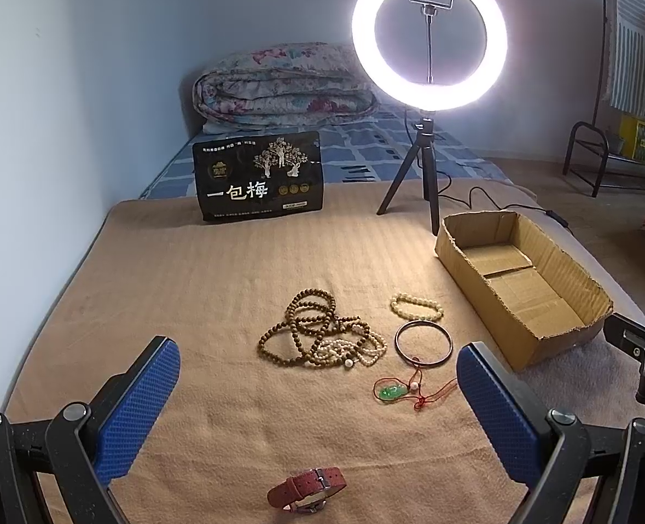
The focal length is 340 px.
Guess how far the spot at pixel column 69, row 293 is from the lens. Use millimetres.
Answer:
442 mm
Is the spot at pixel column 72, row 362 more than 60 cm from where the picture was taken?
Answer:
no
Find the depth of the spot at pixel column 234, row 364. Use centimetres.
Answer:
36.4 cm
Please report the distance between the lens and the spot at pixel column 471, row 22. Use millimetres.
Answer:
408 mm
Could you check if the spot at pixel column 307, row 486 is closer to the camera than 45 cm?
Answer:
yes
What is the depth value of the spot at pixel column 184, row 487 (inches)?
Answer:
9.6 in
